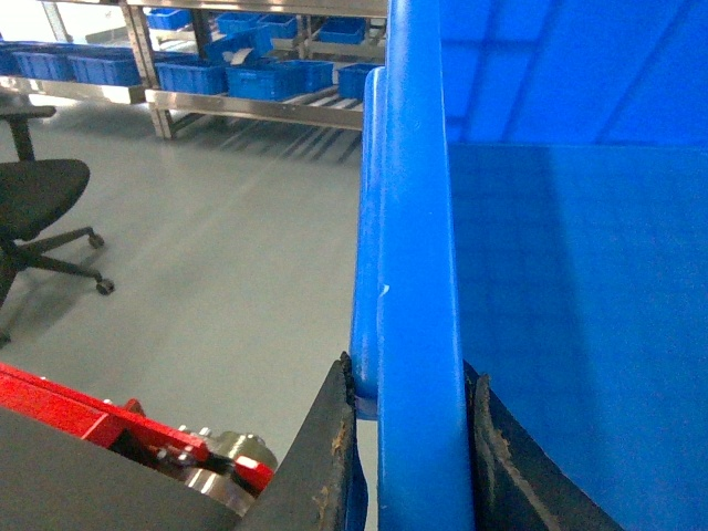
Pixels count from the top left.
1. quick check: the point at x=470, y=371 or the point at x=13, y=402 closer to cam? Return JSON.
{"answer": "point at x=470, y=371"}
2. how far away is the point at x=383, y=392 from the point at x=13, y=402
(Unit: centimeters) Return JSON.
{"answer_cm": 44.2}
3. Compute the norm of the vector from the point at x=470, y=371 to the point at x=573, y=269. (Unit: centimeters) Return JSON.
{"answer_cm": 20.2}
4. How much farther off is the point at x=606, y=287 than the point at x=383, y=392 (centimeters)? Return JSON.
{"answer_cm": 18.0}
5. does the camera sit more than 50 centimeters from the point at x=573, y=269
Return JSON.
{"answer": false}
